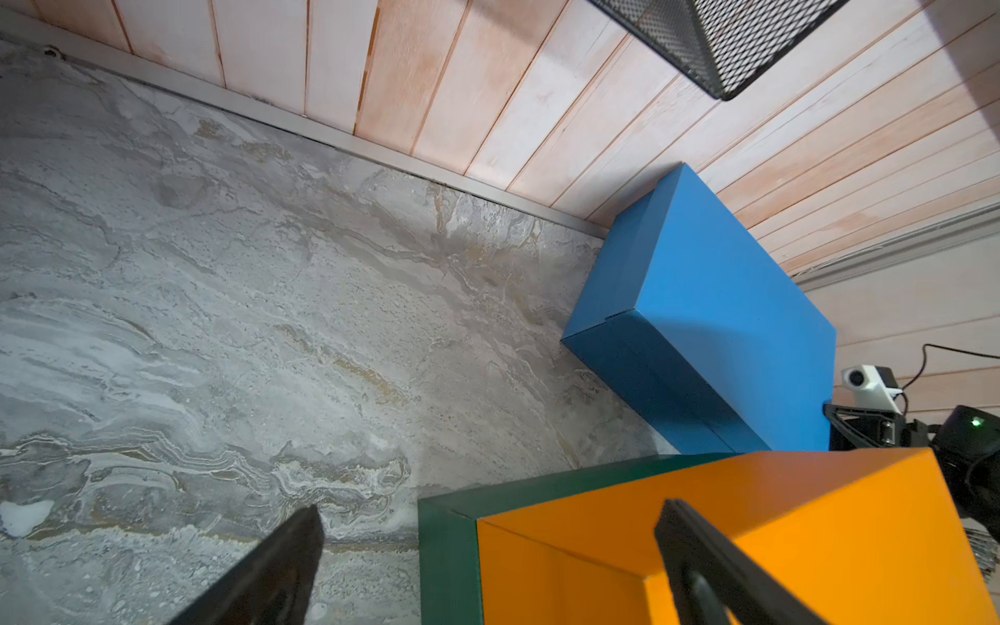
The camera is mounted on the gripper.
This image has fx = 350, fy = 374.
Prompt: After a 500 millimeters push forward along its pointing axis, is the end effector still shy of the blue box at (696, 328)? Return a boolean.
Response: false

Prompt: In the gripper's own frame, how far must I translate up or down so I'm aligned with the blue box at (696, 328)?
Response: 88 millimeters down

